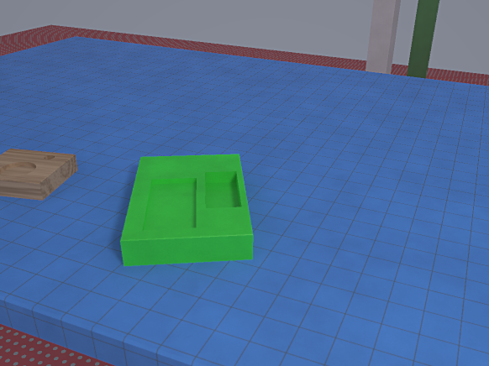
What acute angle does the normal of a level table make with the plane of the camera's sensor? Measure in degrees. 27
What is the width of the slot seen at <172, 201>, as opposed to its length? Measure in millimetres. 42
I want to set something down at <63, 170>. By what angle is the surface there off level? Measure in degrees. 89
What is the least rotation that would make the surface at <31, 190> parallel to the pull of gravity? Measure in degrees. 0
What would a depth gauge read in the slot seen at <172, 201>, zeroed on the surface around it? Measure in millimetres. 5
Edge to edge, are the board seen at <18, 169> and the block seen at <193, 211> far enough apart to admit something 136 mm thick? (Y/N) N
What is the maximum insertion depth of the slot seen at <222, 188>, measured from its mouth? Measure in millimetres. 12
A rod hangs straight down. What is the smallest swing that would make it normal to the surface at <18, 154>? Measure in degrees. 0
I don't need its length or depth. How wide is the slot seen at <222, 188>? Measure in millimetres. 31
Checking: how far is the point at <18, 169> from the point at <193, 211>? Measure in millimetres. 207
